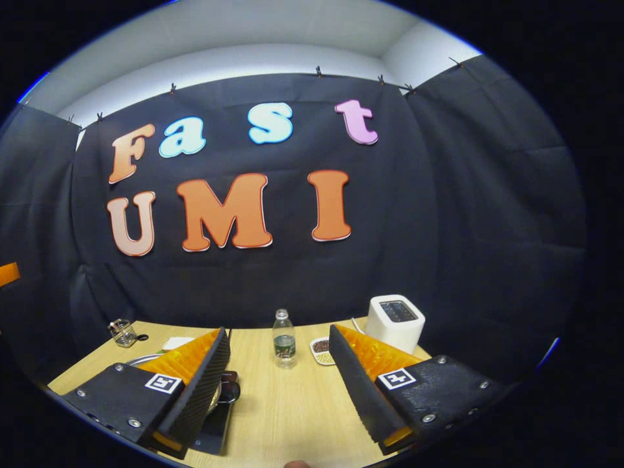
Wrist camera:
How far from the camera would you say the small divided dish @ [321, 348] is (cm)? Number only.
56.4
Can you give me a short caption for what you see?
A gripper reaches over a table of small items in front of a dark curtain with colorful letters.
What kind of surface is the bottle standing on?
A light wooden table
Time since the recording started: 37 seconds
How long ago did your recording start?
The recording started 37 seconds ago.
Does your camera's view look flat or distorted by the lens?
It is distorted by a fisheye lens, with a curved dark border around the view.
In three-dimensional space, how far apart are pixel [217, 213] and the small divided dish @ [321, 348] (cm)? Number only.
66.3
